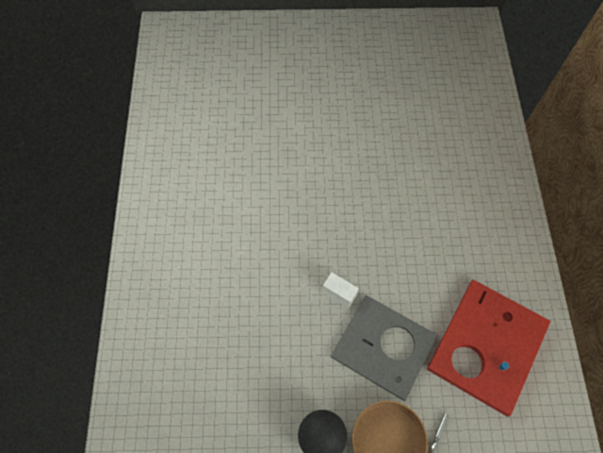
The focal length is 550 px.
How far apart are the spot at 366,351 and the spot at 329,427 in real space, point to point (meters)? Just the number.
0.138
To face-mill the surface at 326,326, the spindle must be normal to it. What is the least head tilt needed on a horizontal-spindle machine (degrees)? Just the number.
90
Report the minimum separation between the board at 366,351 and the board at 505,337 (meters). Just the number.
0.008
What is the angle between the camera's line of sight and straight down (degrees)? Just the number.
25
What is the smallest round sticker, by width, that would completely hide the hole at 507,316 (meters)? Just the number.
0.016
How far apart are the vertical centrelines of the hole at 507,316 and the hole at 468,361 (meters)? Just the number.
0.094
